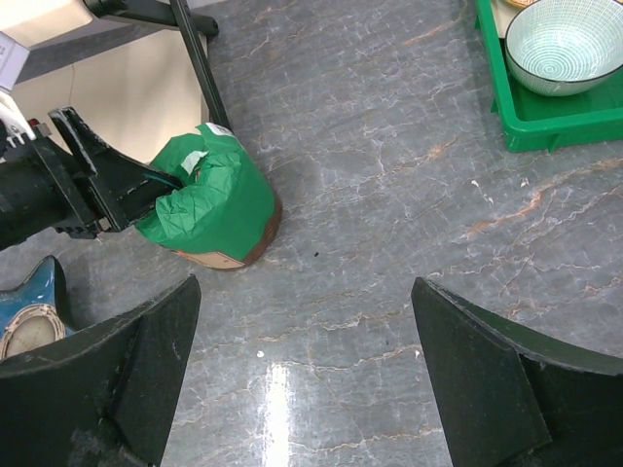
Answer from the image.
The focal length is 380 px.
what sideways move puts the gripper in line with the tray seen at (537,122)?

Right: 21 centimeters

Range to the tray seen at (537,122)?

34 centimeters

